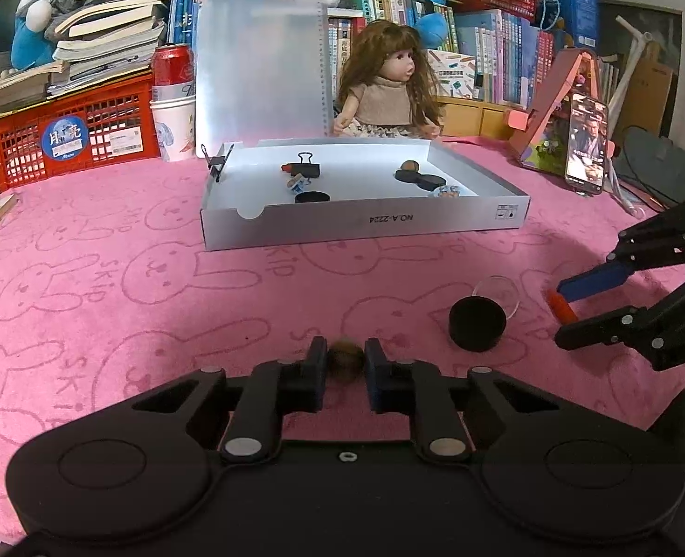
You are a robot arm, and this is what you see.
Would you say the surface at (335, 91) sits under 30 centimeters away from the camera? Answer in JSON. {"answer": false}
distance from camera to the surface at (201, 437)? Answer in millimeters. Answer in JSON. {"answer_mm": 70}
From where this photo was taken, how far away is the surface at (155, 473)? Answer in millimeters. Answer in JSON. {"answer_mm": 48}
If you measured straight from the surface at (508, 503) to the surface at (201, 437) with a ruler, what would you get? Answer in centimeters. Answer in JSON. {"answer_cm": 6.5}
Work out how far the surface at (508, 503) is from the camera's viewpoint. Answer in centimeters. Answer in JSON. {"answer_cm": 4.3}
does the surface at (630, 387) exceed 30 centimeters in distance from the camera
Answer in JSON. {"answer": false}
